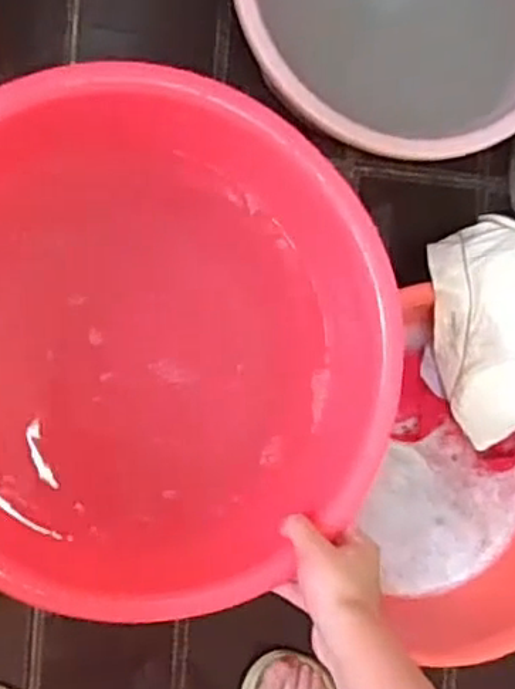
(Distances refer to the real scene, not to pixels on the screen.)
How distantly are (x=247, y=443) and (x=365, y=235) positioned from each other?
192mm

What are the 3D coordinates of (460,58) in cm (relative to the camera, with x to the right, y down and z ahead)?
(19.6, -27.5, 85.4)

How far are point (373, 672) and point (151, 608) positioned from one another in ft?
0.564

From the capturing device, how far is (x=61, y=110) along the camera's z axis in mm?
572

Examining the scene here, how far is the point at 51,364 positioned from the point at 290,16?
0.430 meters

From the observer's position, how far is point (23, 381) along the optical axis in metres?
0.613

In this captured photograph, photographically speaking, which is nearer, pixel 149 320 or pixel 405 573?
pixel 149 320

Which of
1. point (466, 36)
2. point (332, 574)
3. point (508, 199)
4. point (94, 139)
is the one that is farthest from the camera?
point (508, 199)

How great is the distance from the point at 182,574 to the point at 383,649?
18.7 cm

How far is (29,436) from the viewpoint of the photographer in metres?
0.614

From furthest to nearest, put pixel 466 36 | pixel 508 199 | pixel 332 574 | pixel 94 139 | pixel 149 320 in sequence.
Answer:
pixel 508 199
pixel 466 36
pixel 149 320
pixel 94 139
pixel 332 574

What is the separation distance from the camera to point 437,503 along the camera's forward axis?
3.015 feet

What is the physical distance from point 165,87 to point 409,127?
1.132 ft

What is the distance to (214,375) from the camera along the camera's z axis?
0.672m

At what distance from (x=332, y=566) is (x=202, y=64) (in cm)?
60.0

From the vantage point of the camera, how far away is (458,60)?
2.802ft

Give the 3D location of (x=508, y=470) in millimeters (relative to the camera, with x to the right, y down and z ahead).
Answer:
(271, 138, 926)

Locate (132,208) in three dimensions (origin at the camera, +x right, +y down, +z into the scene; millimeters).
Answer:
(-93, -100, 632)

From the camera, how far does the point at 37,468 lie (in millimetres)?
614

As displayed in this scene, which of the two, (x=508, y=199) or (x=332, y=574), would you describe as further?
(x=508, y=199)

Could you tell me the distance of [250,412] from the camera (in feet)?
2.223

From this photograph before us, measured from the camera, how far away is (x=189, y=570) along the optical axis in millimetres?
598

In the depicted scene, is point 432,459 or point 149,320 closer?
point 149,320
